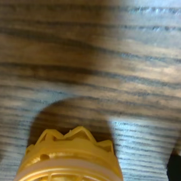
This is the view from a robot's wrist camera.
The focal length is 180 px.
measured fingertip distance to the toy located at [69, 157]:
28mm
